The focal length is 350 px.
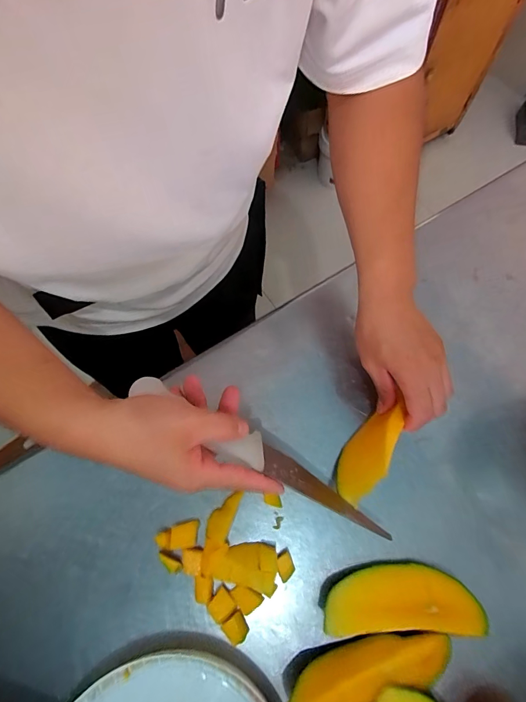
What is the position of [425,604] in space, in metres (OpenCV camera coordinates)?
(0.135, 0.210, 0.292)

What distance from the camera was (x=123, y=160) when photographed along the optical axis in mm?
220

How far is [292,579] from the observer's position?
32.0 cm

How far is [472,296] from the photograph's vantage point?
17.05 inches

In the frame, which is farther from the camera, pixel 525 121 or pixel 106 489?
pixel 525 121

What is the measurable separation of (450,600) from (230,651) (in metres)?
0.19

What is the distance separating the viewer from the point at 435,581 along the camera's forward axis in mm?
307

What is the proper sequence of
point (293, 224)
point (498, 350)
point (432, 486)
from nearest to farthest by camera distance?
point (498, 350) < point (432, 486) < point (293, 224)

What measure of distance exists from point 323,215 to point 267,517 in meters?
1.36

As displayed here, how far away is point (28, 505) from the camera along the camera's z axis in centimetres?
35.0

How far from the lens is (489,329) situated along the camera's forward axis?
41.2 cm

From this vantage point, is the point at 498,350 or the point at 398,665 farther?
the point at 498,350

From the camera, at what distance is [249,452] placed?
0.924ft

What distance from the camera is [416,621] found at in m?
0.28

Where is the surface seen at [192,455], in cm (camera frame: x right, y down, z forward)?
(-4.9, 7.3, 24.5)

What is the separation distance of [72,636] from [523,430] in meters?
0.49

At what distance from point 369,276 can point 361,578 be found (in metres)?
0.26

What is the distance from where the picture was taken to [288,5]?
0.20 meters

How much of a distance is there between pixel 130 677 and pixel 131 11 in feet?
1.46

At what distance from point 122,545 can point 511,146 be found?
6.792ft

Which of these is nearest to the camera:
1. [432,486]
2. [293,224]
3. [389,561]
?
[389,561]

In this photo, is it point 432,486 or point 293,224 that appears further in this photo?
point 293,224

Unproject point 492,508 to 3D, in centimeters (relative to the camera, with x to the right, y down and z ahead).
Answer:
(32.6, 22.4, 50.1)
